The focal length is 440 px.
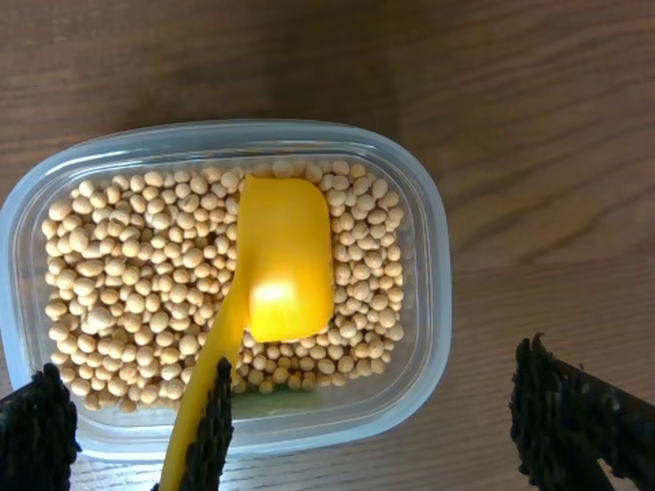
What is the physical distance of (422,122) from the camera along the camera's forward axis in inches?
8.97

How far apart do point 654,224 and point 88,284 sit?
28.0 cm

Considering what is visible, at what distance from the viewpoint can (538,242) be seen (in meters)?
0.245

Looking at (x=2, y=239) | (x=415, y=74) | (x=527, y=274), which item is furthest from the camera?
(x=527, y=274)

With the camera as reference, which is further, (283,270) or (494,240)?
(494,240)

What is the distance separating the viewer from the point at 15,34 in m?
0.192

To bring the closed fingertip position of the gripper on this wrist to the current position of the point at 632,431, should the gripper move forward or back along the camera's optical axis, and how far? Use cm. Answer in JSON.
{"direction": "back", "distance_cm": 2.2}

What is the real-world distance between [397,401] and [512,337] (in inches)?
4.33

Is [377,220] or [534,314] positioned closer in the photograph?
[377,220]

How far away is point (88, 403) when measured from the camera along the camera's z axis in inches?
6.18

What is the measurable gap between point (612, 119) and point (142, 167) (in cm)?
23.4

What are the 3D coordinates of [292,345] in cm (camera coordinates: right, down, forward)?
(-1.4, 4.0, 17.8)

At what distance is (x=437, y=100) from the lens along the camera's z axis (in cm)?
22.8

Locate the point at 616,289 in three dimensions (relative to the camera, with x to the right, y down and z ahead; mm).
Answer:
(155, 24, 256)

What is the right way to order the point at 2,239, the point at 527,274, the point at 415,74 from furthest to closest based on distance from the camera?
the point at 527,274 > the point at 415,74 > the point at 2,239

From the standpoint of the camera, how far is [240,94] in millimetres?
212

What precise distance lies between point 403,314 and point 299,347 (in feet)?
0.141

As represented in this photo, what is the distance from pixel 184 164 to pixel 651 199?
0.242 m

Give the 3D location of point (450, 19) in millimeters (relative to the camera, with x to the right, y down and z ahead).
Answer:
(60, -112, 225)

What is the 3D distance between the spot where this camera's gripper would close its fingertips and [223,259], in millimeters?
81

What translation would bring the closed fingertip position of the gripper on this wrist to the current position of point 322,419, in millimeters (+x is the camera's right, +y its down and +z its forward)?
(8, 31, 72)

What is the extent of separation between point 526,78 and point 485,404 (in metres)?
0.173

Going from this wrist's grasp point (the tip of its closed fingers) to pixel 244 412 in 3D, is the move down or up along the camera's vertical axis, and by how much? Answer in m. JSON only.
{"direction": "down", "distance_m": 0.030}

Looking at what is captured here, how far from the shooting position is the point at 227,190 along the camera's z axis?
0.160 metres

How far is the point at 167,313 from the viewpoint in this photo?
0.532 feet

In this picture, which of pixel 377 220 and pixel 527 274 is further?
pixel 527 274

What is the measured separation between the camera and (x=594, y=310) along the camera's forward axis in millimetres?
255
